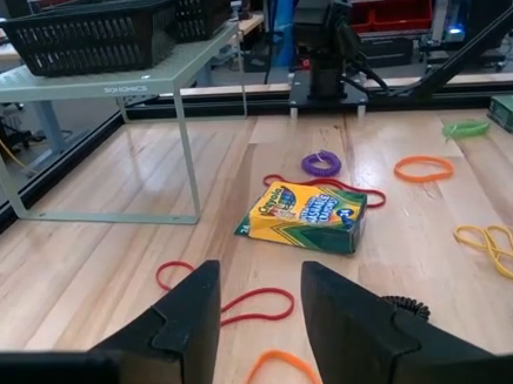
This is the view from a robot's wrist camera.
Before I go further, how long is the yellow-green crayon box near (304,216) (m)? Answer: Maybe 0.103 metres.
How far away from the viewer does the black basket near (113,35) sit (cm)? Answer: I'd estimate 33.9 centimetres.
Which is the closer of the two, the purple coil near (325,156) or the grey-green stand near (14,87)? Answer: I'd say the grey-green stand.
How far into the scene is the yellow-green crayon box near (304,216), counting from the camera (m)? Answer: The camera is 0.355 metres from the yellow-green crayon box near (304,216).
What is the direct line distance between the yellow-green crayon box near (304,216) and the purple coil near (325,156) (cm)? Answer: ~15.9 centimetres
